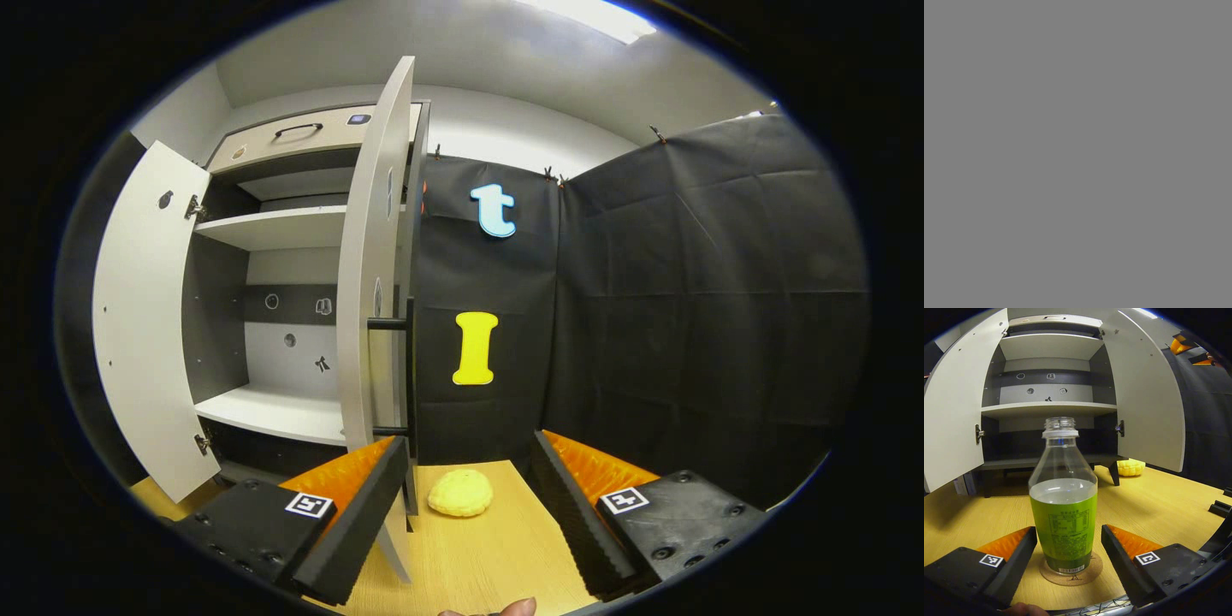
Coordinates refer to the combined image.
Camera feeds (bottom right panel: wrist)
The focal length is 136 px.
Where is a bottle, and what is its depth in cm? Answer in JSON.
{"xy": [1063, 509], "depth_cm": 10.0}
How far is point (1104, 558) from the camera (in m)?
0.17
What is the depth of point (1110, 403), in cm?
47.5
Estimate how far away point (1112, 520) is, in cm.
27.8
